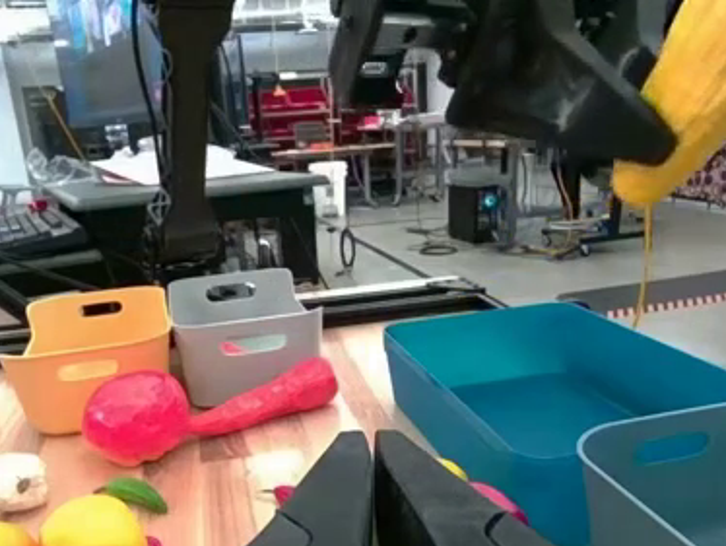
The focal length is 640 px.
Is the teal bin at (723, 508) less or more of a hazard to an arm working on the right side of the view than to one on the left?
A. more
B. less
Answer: A
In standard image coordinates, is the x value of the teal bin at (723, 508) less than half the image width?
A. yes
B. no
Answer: B
